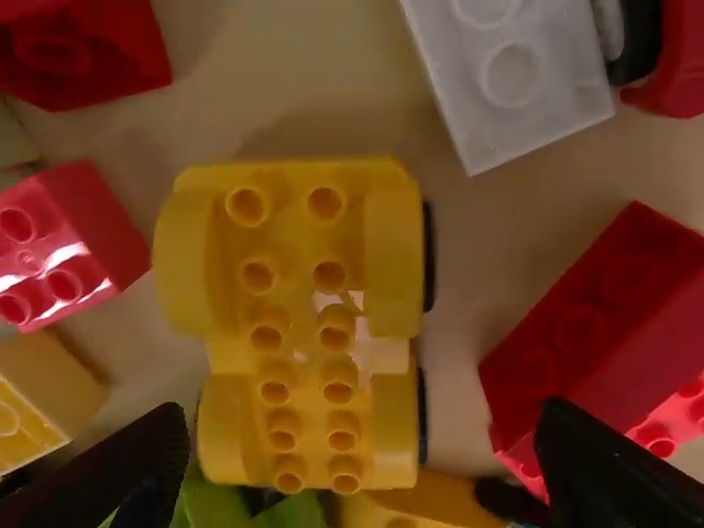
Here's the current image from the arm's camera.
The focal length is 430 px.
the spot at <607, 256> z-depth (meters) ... 0.107
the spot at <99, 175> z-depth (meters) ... 0.114
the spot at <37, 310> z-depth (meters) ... 0.105
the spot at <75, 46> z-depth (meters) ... 0.083
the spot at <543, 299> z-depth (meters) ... 0.121
